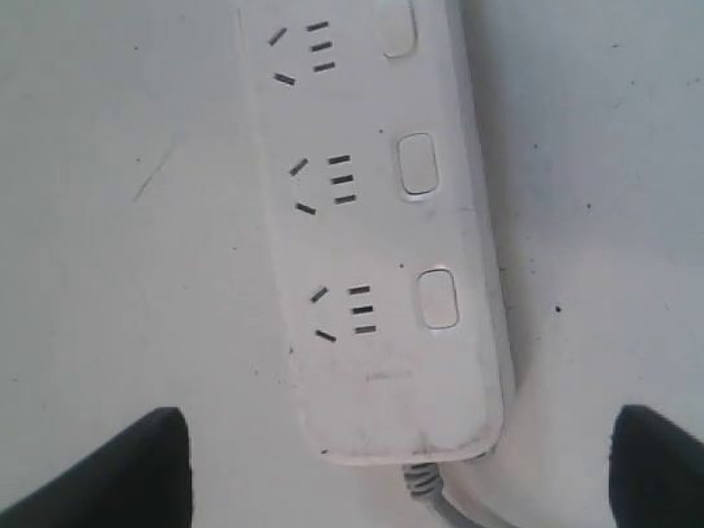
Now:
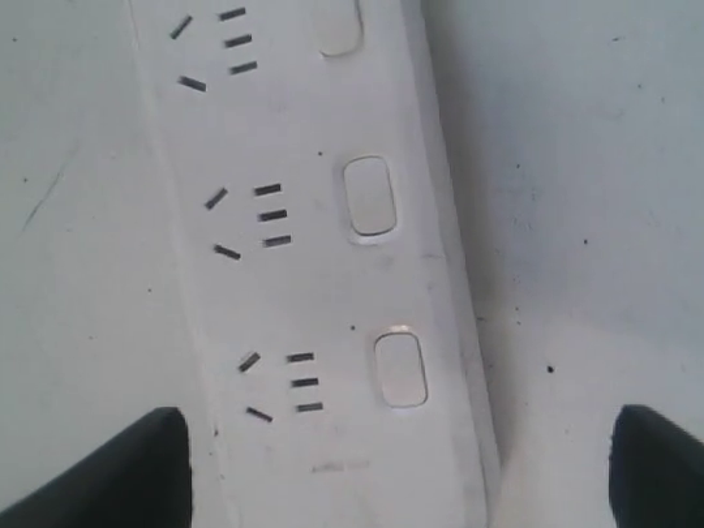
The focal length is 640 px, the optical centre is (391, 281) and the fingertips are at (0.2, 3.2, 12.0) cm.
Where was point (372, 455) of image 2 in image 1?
[413, 367]
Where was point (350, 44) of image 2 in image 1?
[407, 48]
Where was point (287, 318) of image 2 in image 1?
[350, 258]
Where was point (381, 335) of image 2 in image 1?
[423, 272]
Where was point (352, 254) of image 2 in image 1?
[403, 209]
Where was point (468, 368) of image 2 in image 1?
[491, 298]
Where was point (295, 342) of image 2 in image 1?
[355, 277]
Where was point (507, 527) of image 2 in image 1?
[521, 439]
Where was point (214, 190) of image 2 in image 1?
[297, 160]
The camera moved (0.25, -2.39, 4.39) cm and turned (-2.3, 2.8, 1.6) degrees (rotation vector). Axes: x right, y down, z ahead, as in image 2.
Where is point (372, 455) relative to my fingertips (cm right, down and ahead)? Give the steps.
Match in image 1: (413, 367)
Lens distortion: small
With the camera's turn undone = (413, 367) rotated by (2.3, -2.8, -1.6) degrees = (384, 341)
Shift in y = 341 - 455 = -114 px
Pixels from centre = 341 - 281 = 60 px
Depth = (focal length · move down - pixels from centre · move ahead) / shift = (640 · (-2.39) - 60 · 4.39) / (-114) = (-1529.6 - 263.4) / (-114) = -1793 / (-114) = 15.7 cm
Right of the camera = (x - centre x) · depth / focal length = (372 - 391) · 15.7 / 640 = -0.5 cm
Down from the camera = (y - centre y) · depth / focal length = (455 - 281) · 15.7 / 640 = 4.3 cm
From the fingertips = (right, down, depth) - fingertips = (-0.5, 4.3, 15.7) - (0.2, 3.2, 12.0) = (-0.7, 1.1, 3.7) cm
Between the fingers? no
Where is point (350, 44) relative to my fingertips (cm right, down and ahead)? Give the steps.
Match in image 1: (407, 48)
Lens distortion: small
With the camera's turn undone = (407, 48) rotated by (2.3, -2.8, -1.6) degrees = (369, 18)
Shift in y = 18 - 44 = -26 px
Pixels from centre = 18 - 281 = -263 px
Depth = (focal length · move down - pixels from centre · move ahead) / shift = (640 · (-2.39) - (-263) · 4.39) / (-26) = (-1529.6 - (-1154.57)) / (-26) = -375.03 / (-26) = 14.4 cm
Right of the camera = (x - centre x) · depth / focal length = (350 - 391) · 14.4 / 640 = -0.9 cm
Down from the camera = (y - centre y) · depth / focal length = (44 - 281) · 14.4 / 640 = -5.3 cm
From the fingertips = (right, down, depth) - fingertips = (-0.9, -5.3, 14.4) - (0.2, 3.2, 12.0) = (-1.1, -8.5, 2.4) cm
Between the fingers? no
